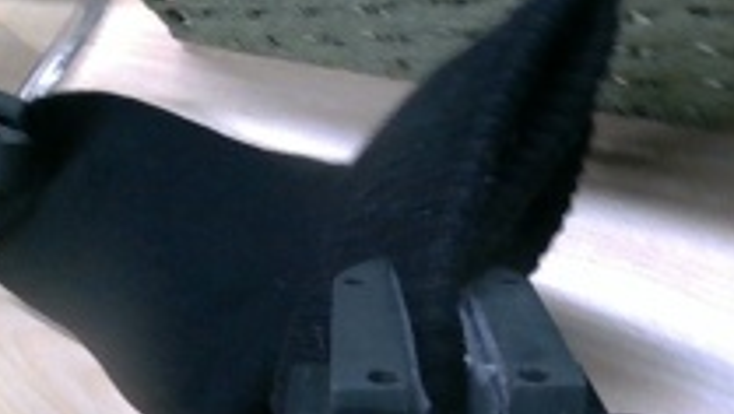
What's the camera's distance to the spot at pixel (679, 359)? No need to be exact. ~16 centimetres
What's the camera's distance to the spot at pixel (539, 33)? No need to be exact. ~11 centimetres
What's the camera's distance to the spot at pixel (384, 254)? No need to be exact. ~11 centimetres
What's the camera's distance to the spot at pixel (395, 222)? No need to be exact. ~11 centimetres
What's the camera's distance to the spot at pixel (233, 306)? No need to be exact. ~21 centimetres
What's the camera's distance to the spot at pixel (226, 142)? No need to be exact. ~25 centimetres
